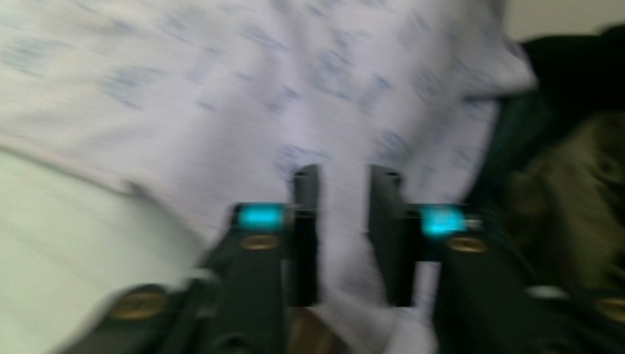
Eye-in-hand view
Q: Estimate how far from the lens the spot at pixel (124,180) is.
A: 13.2 cm
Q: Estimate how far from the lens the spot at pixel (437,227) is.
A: 7.7 cm
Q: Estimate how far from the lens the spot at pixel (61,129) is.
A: 15.1 cm
